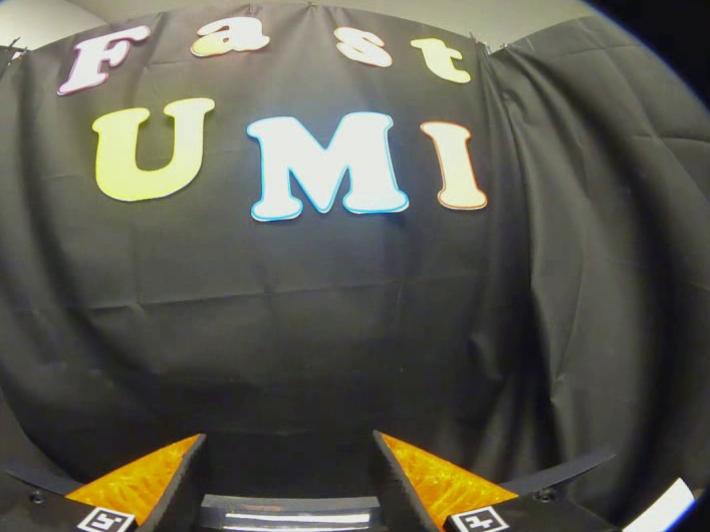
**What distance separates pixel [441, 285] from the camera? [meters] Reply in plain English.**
The estimated depth of pixel [441, 285] from the camera is 0.831 meters.

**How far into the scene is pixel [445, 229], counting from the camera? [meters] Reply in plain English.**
Pixel [445, 229] sits 0.835 meters from the camera.

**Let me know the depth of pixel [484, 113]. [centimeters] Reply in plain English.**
Pixel [484, 113] has a depth from the camera of 90.3 centimeters.

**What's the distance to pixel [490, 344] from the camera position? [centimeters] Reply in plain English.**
The camera is separated from pixel [490, 344] by 86.6 centimeters.

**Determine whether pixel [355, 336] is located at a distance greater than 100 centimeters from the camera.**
no

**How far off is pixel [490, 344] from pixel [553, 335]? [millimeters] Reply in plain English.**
distance from pixel [553, 335] to pixel [490, 344] is roughly 220 millimeters

